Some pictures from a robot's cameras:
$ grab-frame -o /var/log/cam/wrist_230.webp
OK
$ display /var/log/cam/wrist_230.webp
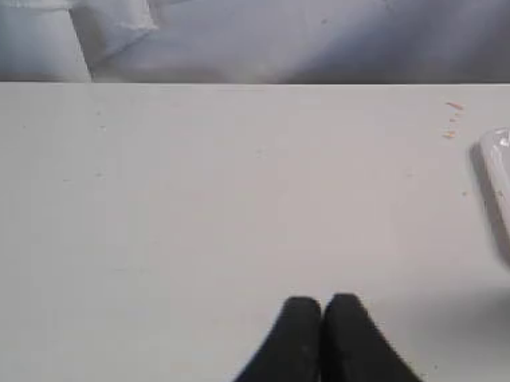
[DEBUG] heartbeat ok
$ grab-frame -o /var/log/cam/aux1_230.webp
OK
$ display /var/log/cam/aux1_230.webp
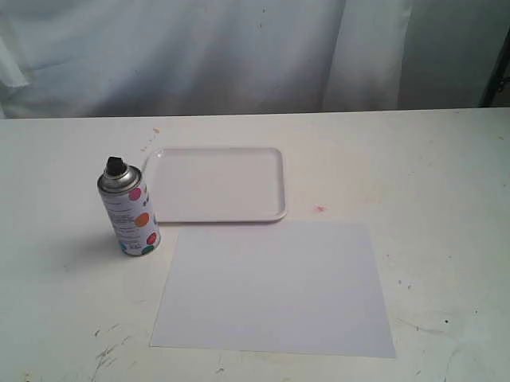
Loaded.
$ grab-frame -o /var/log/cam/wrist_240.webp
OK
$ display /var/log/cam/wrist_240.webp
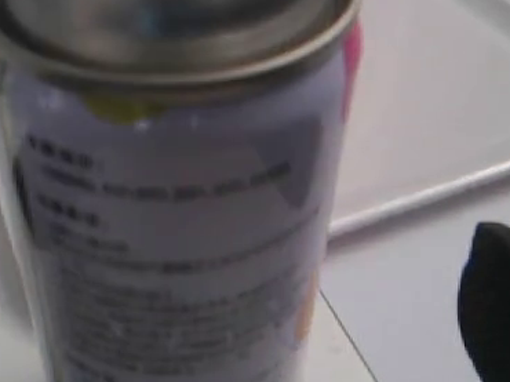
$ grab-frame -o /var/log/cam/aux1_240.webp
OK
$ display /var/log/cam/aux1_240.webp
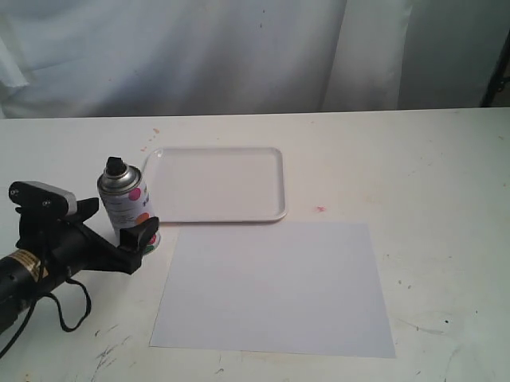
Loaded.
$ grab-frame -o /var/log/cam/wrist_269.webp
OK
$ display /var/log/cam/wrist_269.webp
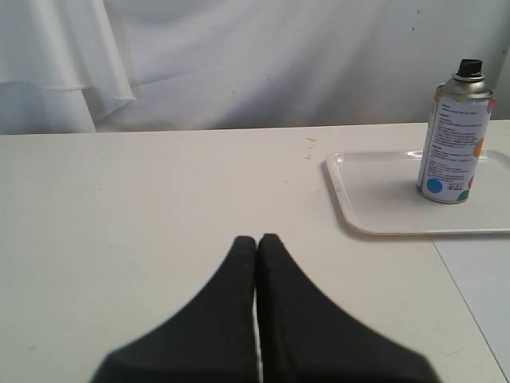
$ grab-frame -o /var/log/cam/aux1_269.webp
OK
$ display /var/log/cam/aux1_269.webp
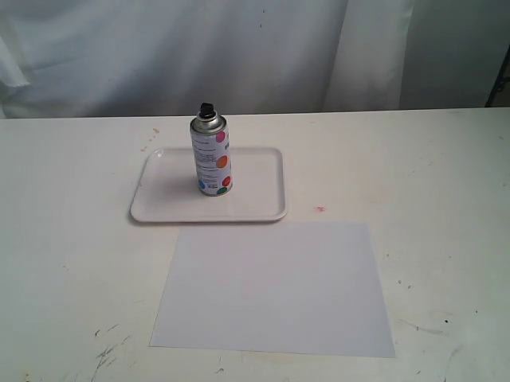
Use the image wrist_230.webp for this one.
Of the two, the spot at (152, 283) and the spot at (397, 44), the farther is the spot at (397, 44).
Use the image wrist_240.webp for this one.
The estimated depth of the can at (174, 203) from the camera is 90 millimetres.
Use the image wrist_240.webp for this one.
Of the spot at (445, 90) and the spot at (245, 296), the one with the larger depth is the spot at (445, 90).
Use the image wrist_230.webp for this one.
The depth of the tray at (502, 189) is 481 millimetres.
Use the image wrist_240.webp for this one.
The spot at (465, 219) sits 252 millimetres from the camera.
